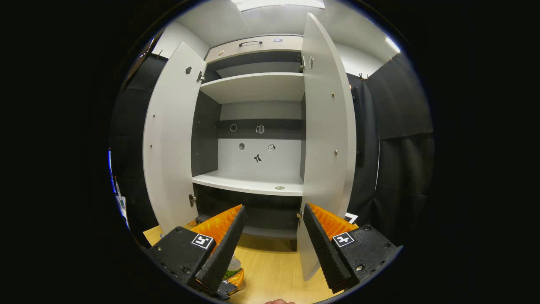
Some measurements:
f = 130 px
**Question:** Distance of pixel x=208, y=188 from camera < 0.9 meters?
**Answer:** yes

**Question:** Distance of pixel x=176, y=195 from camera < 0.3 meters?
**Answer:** no

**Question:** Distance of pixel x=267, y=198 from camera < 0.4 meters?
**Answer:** no

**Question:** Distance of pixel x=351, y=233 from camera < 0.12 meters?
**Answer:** yes

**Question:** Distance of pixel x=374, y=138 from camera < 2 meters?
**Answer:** yes

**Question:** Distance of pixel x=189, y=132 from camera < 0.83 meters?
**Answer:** yes

